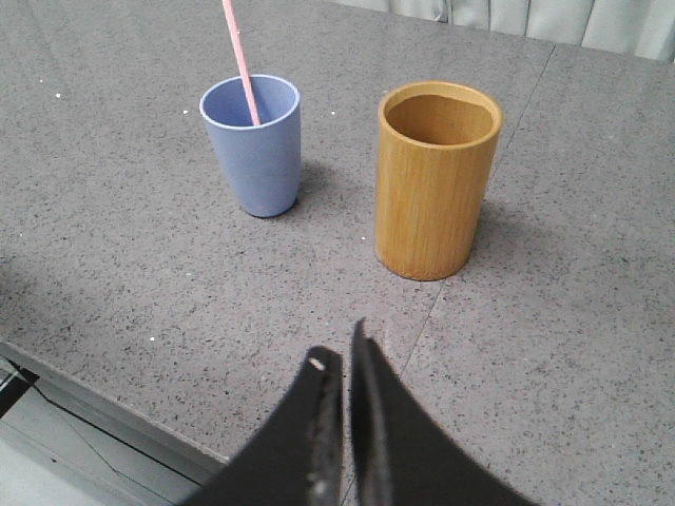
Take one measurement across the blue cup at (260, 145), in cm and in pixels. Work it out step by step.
Real span ≈ 6.9 cm
Opposite edges: (213, 146), (299, 145)
Span in pixels = √((299 − 213)² + (146 − 145)²) = 86 px
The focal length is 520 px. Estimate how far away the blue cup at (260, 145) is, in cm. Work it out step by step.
Distance from the camera = focal length × real span / span in pixels = 520 × 6.9 / 86 = 41.7 cm
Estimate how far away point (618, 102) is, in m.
0.583
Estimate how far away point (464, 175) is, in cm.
33.9
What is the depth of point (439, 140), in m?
0.403
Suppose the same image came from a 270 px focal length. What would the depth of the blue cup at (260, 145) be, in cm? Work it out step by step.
Distance from the camera = focal length × real span / span in pixels = 270 × 6.9 / 86 = 21.7 cm
